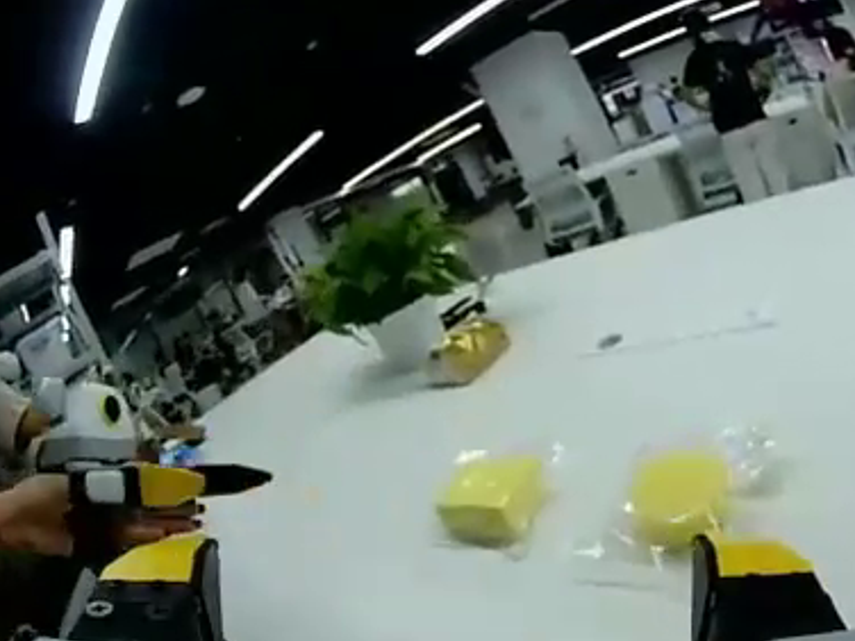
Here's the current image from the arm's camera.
What is the maximum extent of the plant seen at (392,260)? Answer: Approx. 35.8 centimetres
I'm about to grab the plant seen at (392,260). How wide is it? Answer: Approx. 20.3 centimetres
Does the larger pale yellow block seen at (487,505) measure wider than 4 centimetres across? Answer yes or no. Answer: Yes
